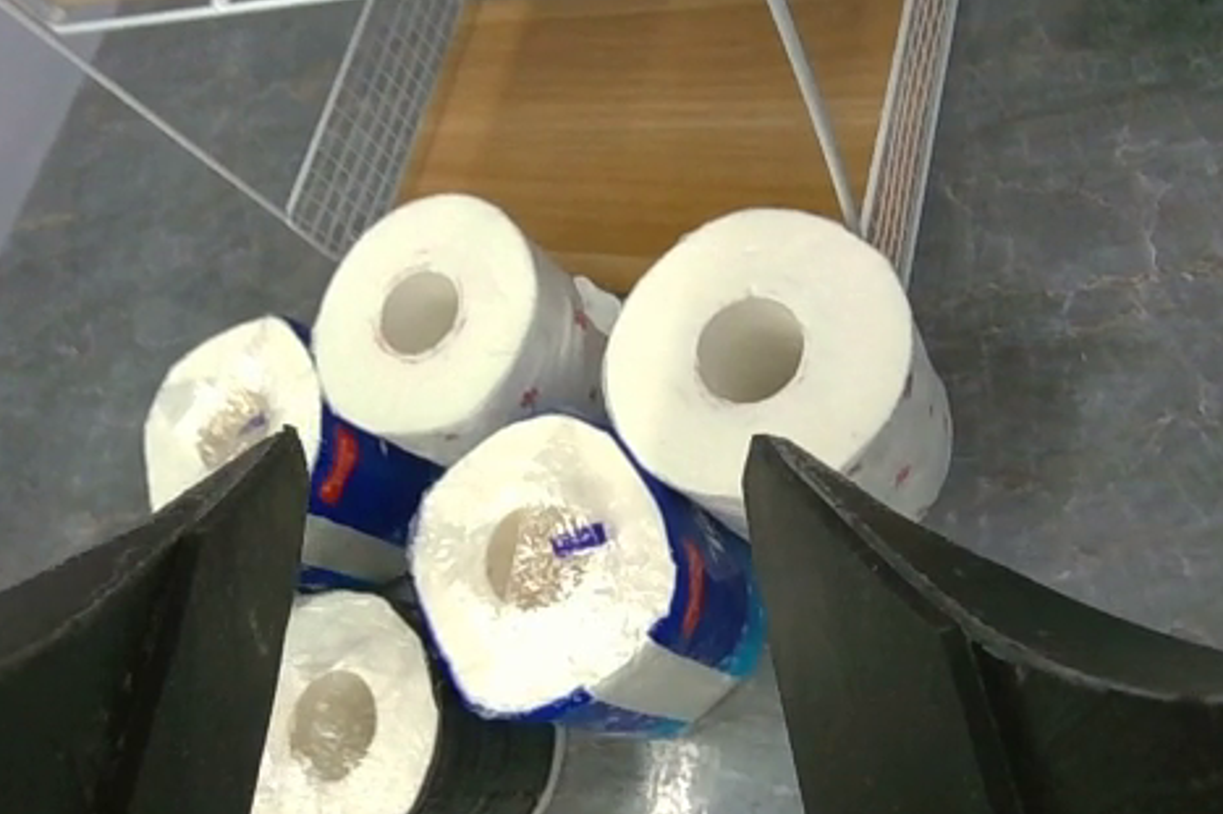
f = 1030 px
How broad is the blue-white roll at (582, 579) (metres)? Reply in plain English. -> That'd be about 0.098 m.
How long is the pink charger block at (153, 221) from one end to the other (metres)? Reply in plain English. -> This image doesn't seem to have a pink charger block in it.
